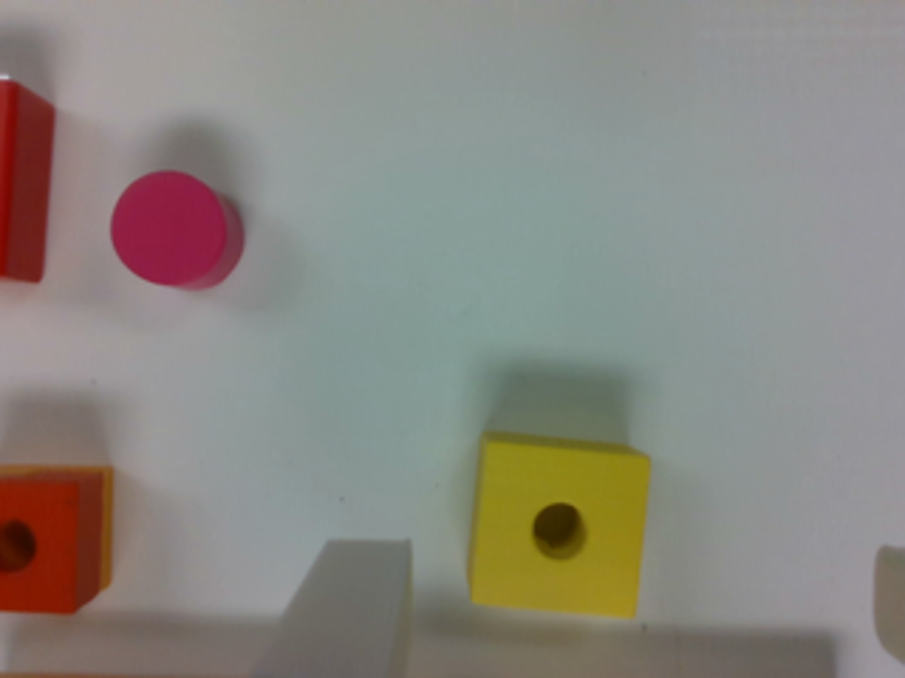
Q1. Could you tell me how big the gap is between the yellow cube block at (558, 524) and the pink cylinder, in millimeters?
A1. 91 millimeters

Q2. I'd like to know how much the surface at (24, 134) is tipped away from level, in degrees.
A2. 84 degrees

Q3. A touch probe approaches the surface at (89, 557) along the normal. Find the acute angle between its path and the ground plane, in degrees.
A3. 1 degree

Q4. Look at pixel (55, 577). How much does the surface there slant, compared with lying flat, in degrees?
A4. 10 degrees

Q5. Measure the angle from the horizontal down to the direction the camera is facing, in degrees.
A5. 88 degrees

